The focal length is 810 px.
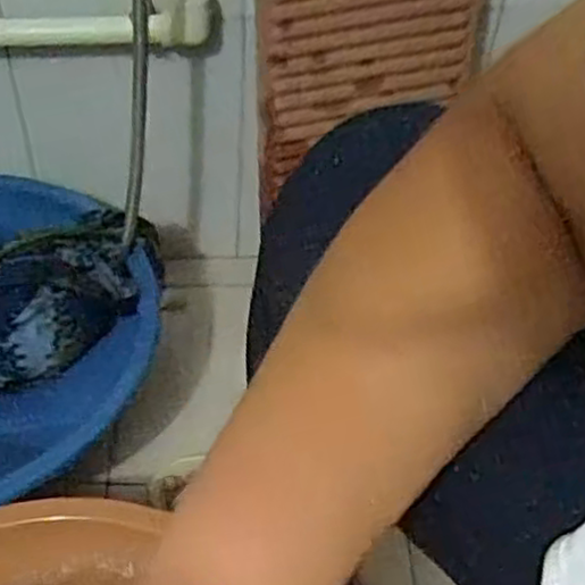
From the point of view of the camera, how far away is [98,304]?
0.77 metres

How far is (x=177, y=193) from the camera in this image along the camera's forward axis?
1068 mm

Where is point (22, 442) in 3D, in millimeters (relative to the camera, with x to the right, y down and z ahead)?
(-265, 145, 754)

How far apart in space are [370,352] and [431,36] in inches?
24.51

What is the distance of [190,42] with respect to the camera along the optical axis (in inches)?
34.98

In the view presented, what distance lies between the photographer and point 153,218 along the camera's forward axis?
1.09m

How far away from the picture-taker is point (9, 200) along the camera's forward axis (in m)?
0.96

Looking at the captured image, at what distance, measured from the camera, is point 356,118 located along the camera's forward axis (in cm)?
85.5

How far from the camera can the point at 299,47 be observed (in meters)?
0.80

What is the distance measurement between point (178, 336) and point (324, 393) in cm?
73.9

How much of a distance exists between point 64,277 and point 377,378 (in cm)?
53.2

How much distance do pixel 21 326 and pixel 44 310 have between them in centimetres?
2.7

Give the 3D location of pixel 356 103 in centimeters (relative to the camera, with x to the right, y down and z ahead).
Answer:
(5.5, -17.6, 84.8)

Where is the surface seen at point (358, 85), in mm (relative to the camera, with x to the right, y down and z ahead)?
(56, -190, 838)

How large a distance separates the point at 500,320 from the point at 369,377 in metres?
0.05

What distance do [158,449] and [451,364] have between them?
0.63 meters

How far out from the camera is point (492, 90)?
31.2cm

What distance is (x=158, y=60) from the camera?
89.6cm
